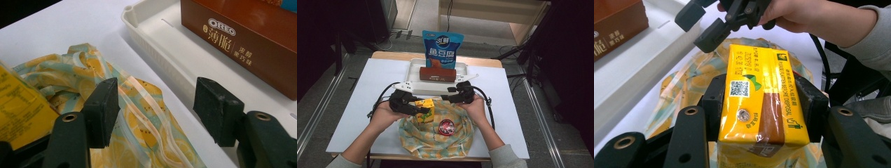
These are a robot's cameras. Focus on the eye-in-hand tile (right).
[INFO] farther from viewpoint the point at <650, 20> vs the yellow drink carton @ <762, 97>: The point at <650, 20>.
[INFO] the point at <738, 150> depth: 0.076 meters.
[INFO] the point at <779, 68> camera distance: 0.097 meters.
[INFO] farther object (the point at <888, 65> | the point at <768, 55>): The point at <888, 65>.
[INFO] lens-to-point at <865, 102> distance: 0.396 meters.
